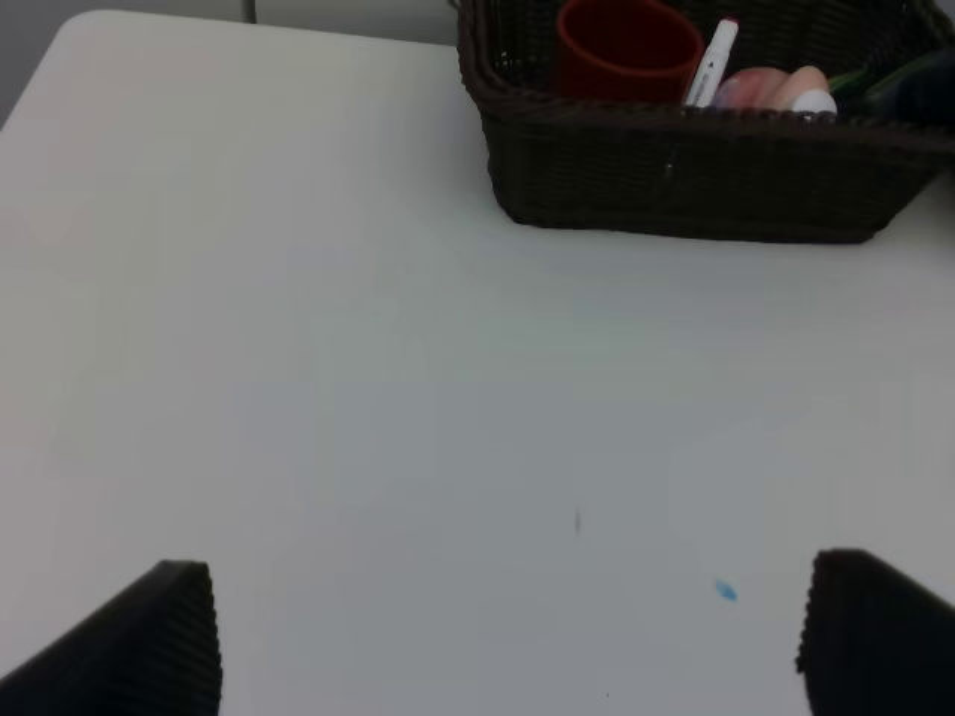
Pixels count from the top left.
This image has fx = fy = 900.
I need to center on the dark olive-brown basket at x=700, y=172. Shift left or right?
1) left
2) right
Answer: 2
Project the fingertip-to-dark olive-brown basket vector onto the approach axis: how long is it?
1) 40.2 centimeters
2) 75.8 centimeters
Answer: 1
